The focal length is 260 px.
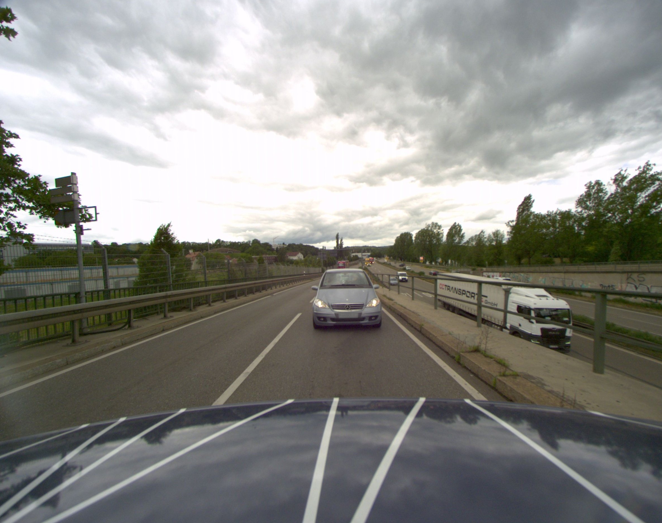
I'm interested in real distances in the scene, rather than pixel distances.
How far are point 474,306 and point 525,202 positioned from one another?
207 feet

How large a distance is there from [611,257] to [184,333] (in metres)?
61.3

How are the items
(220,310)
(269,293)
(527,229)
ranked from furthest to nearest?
(527,229) → (269,293) → (220,310)

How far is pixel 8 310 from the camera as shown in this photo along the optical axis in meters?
4.67

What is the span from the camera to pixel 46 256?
221 inches

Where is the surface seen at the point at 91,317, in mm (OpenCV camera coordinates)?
(-5089, 1209, 5492)

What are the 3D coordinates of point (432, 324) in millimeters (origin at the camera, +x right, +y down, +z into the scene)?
(2633, 1636, 6527)

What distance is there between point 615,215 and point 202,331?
6096 centimetres

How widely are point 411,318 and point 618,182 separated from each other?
6299 centimetres

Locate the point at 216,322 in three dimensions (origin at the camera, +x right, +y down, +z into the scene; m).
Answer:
(-3.85, 2.05, 8.55)

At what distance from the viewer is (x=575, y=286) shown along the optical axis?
36.8 meters

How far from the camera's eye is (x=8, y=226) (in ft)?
23.7

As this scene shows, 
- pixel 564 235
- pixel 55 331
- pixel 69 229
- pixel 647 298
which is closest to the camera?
pixel 55 331

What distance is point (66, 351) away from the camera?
5212 millimetres

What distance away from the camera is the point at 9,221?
7.28 m

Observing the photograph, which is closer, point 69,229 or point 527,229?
point 69,229

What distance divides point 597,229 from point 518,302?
47790mm

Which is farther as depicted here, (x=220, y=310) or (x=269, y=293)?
(x=269, y=293)

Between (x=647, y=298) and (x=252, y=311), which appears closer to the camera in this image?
(x=252, y=311)

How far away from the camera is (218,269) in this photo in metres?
13.2

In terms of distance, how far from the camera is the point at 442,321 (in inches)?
265

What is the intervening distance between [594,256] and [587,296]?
92.8ft

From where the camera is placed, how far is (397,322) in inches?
299
